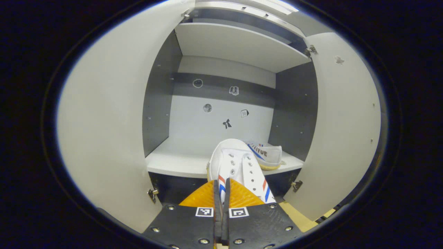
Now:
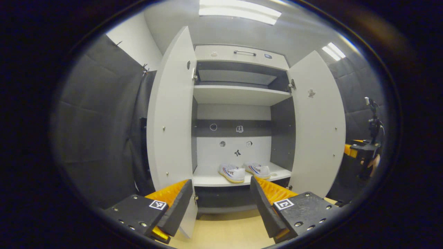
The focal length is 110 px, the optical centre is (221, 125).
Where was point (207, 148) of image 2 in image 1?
[185, 112]
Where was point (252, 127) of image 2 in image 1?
[251, 91]
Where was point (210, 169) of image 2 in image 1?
[186, 144]
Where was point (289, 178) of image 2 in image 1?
[299, 170]
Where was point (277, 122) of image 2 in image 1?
[283, 93]
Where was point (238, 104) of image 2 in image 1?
[236, 61]
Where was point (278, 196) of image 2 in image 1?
on the gripper
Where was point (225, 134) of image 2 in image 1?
[212, 94]
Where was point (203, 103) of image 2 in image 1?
[190, 55]
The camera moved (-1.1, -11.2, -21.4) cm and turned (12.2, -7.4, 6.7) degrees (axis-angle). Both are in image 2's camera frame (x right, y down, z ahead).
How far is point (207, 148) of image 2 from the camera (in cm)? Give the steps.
In image 1: (185, 112)
Lens distortion: small
Without the rotation = (185, 112) rotated by (-12.2, 7.4, -6.7) degrees = (200, 139)
Disparity in y = 139 − 148 = -9 px, too small to triangulate
Depth by eye ≈ 71.0 cm
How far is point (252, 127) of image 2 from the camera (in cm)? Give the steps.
In image 1: (251, 91)
Lens distortion: too large to triangulate
Depth by eye ≈ 74.1 cm
